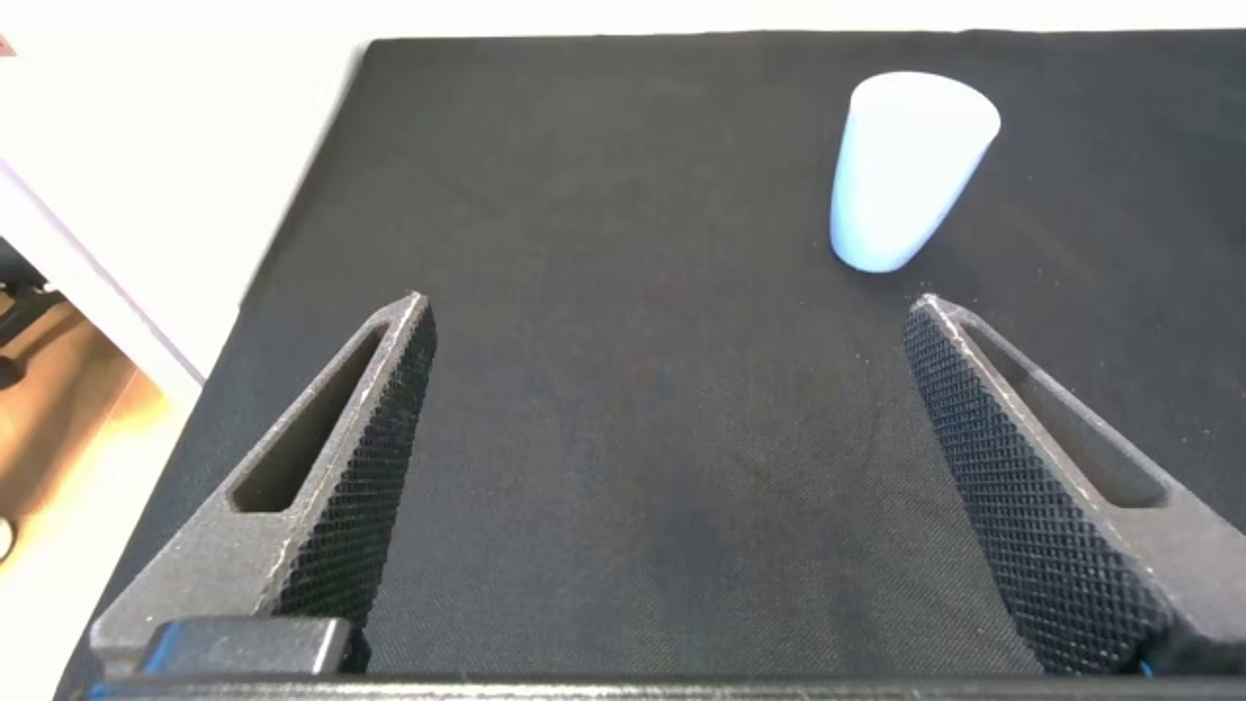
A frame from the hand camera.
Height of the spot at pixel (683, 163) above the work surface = 0.0 cm
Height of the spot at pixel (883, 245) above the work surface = 2.9 cm
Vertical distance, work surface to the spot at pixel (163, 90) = 10.9 cm
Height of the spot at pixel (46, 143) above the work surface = 12.8 cm
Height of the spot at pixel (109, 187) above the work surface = 9.4 cm
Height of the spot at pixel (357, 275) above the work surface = 0.0 cm
